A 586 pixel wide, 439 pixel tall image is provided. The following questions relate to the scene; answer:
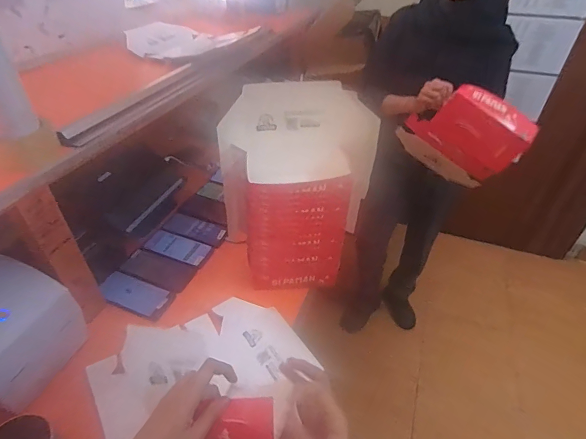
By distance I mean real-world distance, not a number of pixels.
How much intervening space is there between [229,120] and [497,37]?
94.5 centimetres

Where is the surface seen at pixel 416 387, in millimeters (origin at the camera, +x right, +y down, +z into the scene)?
(542, 742, 1588)

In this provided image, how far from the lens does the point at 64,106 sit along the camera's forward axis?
1.167 m

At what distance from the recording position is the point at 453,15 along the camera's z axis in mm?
1078

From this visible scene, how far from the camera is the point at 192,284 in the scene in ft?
2.580

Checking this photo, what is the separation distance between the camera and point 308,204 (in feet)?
2.100

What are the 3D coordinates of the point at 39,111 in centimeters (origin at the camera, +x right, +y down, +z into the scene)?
(-77.6, -33.0, 109.7)

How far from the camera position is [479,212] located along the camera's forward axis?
2.220m

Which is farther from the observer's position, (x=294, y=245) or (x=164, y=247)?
(x=164, y=247)

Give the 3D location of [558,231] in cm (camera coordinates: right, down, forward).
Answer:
(142.9, 7.0, 198.5)

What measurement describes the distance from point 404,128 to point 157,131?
0.705 m

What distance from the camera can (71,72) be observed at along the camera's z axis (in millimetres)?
1125

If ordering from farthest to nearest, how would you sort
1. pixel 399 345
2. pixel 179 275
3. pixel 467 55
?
pixel 399 345
pixel 467 55
pixel 179 275

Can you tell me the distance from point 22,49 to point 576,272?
252.1 centimetres

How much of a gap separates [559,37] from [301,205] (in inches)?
64.20

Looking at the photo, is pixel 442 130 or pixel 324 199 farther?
pixel 442 130

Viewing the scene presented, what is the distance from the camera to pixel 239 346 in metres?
0.667

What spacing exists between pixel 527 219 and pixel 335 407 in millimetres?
2103

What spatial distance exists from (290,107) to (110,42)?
851 mm

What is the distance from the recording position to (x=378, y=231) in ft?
4.723

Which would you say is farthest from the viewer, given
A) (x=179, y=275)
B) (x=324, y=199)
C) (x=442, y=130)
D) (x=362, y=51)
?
(x=362, y=51)

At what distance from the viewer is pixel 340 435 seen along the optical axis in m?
0.357
